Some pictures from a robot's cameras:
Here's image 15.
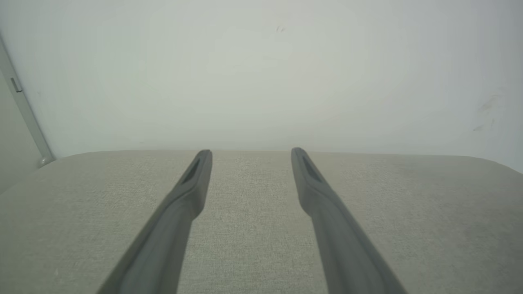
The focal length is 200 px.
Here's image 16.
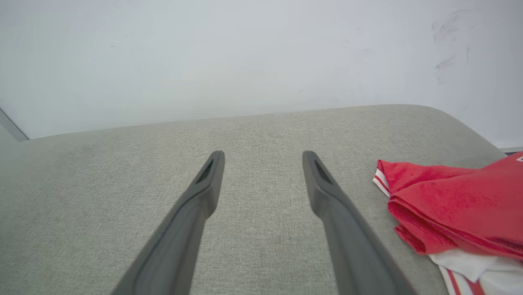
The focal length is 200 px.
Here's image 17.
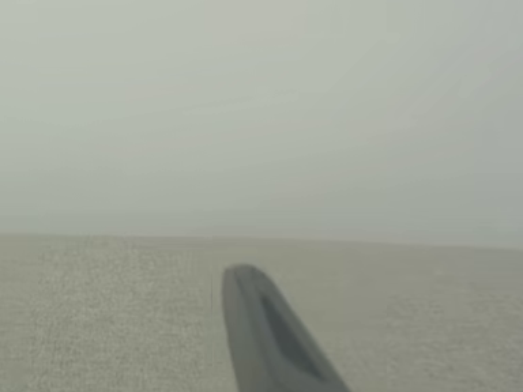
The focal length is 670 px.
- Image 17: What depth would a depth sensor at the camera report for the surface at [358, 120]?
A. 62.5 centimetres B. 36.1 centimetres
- A
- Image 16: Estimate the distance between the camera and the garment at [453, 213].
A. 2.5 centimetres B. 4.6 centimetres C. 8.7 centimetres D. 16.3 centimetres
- D
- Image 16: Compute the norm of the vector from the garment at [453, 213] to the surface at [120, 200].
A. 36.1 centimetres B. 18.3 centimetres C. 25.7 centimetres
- A
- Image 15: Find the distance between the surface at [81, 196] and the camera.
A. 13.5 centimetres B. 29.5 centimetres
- B
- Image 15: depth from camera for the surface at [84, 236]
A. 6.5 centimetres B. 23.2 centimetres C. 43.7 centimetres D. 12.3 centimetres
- B
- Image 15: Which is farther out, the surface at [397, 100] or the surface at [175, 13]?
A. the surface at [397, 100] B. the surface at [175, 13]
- A
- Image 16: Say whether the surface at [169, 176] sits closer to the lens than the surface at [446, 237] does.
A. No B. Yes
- A
